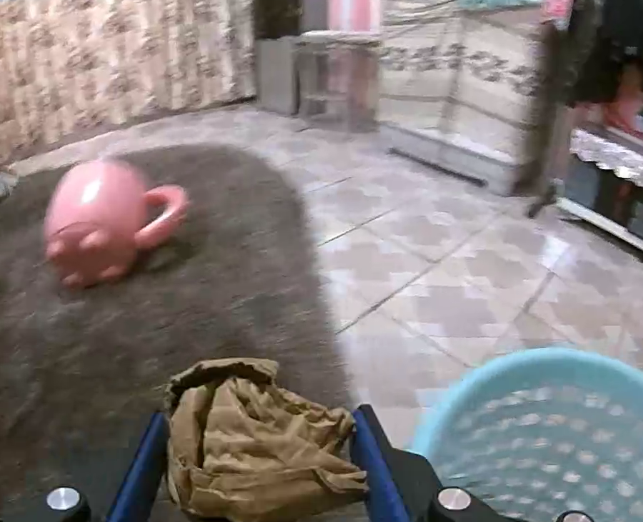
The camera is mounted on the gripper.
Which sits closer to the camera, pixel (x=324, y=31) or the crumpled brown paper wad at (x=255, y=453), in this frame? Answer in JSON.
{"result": "crumpled brown paper wad at (x=255, y=453)"}

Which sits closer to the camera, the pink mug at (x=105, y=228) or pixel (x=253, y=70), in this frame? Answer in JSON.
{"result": "pink mug at (x=105, y=228)"}

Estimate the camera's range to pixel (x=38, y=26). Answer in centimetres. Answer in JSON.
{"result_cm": 175}

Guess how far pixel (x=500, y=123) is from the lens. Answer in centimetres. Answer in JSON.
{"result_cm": 168}

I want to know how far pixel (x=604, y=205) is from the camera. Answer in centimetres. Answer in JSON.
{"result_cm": 155}

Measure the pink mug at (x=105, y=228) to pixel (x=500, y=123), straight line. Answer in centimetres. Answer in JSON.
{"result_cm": 177}

